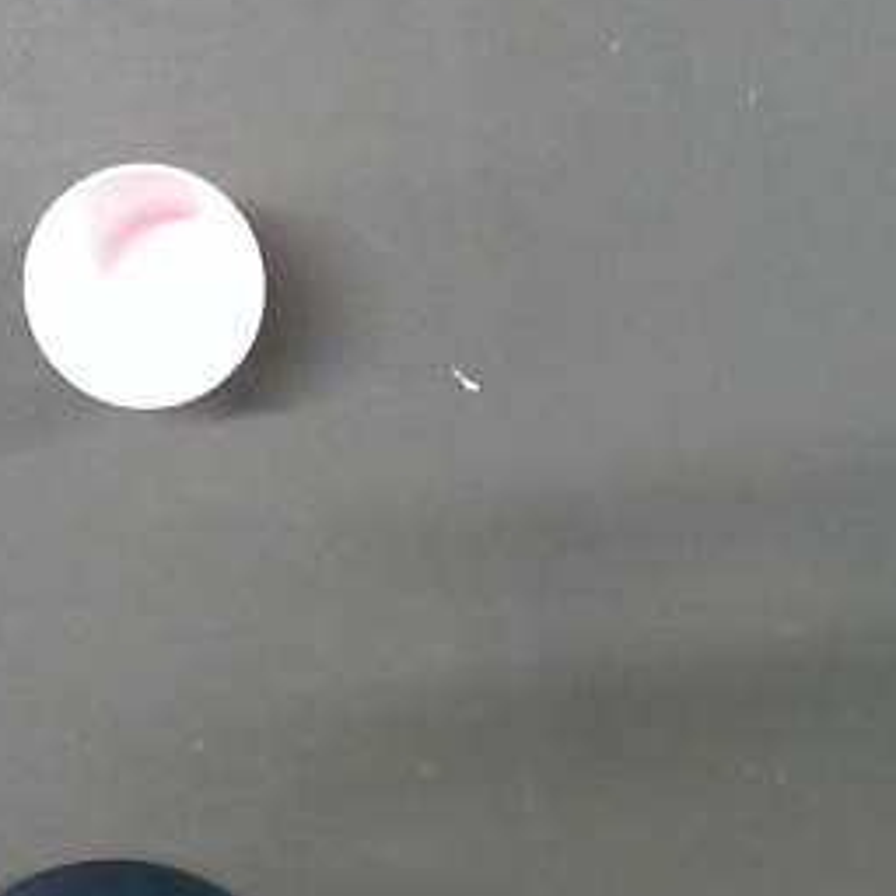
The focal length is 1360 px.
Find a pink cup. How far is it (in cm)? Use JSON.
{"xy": [145, 285], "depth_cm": 50.2}
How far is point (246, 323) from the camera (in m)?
0.434
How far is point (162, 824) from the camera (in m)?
0.568
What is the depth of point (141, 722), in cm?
55.6
